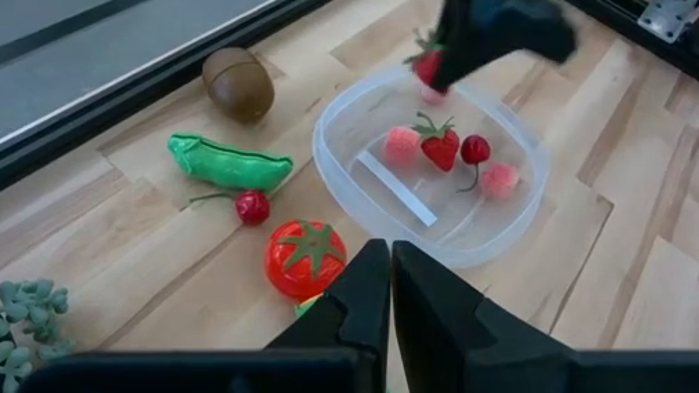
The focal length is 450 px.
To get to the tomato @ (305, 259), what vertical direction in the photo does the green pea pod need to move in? Down
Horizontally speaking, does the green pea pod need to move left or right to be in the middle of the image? Right
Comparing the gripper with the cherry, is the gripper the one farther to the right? Yep
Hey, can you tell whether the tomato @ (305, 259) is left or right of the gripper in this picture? Left
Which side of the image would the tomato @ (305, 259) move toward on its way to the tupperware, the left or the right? Right
